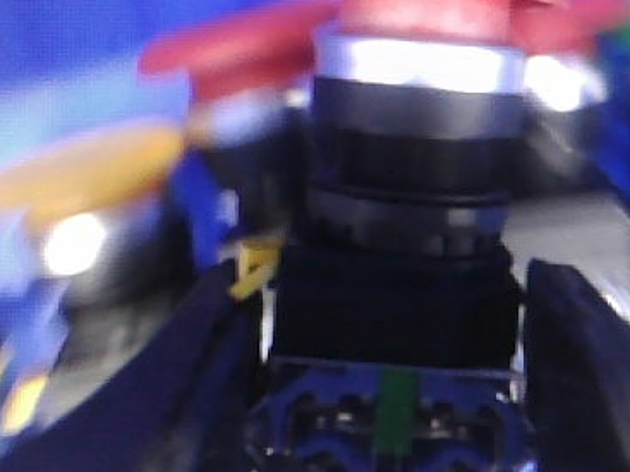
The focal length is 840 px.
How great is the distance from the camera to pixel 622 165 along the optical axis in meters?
0.154

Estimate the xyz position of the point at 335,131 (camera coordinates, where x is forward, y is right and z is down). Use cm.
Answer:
(11.1, 0.3, -1.4)

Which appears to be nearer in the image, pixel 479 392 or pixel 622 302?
pixel 479 392

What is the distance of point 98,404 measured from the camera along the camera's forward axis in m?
0.086

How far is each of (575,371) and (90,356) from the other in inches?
3.97

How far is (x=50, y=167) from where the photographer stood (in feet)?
0.502

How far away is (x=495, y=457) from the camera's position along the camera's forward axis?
111mm

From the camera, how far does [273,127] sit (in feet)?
0.491

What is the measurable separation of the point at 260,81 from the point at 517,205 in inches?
2.05

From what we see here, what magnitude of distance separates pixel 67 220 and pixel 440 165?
77 millimetres

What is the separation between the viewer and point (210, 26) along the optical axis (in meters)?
0.143

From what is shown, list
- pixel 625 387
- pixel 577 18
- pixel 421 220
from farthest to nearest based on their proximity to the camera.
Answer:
pixel 577 18 → pixel 421 220 → pixel 625 387

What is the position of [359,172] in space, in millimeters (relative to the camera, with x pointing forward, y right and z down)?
(110, 6, -8)

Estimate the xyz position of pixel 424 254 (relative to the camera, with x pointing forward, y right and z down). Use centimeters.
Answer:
(10.9, 1.4, 0.2)

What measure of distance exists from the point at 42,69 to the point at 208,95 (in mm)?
51

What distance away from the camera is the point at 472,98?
0.342ft

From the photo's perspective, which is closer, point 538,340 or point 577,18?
point 538,340

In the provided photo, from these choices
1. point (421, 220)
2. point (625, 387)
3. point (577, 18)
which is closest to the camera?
point (625, 387)

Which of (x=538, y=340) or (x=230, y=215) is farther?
(x=230, y=215)

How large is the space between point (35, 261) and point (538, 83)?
97 mm

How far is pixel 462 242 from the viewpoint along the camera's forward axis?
110 millimetres

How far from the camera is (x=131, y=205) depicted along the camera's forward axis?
0.513ft

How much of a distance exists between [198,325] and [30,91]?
0.330 feet
